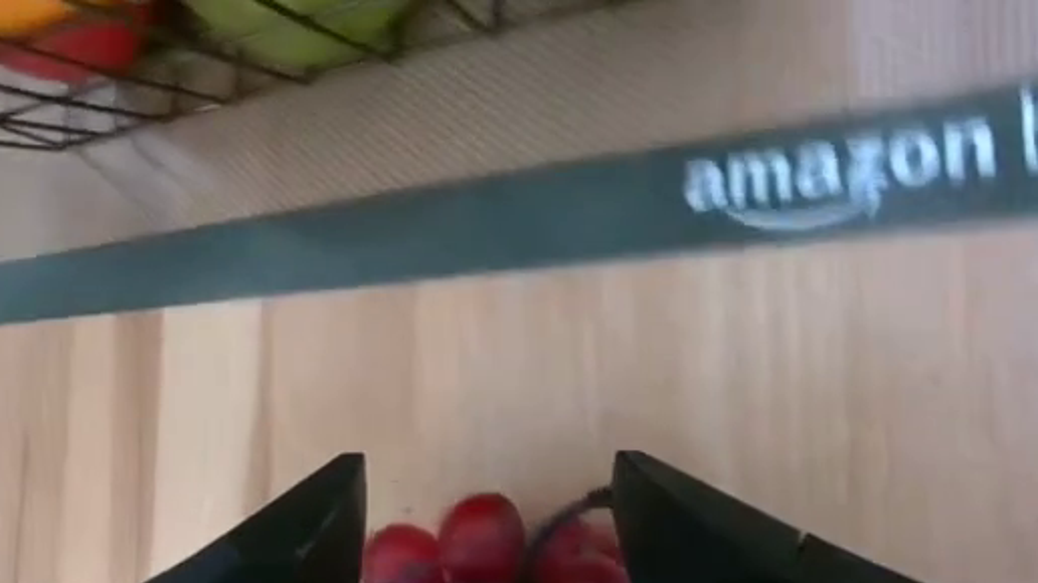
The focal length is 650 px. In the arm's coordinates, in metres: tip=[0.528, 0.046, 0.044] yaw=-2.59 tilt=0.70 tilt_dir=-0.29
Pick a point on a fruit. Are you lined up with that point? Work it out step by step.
Fruit: at (483, 529)
Where the gripper would land, going straight down: (563, 472)
Error right in the image: about -0.008 m
Error up in the image: about -0.011 m
Image right, in the arm's axes = (cos(yaw), sin(yaw)) = (cos(-2.59), sin(-2.59)) = (-0.852, -0.524)
Image up, in the arm's axes = (-sin(yaw), cos(yaw)) = (0.524, -0.852)
Move = error right * image right + error up * image up = -0.008 * (-0.852, -0.524) + (-0.011) * (0.524, -0.852) = (0.001, 0.014) m
Target = tip + move = (0.528, 0.046) + (0.001, 0.014) = (0.529, 0.060) m
Length of the move = sqrt(0.001^2 + 0.014^2) = 0.014 m
Lined up (within 0.02 m)? 0.014 < 0.02, so yes
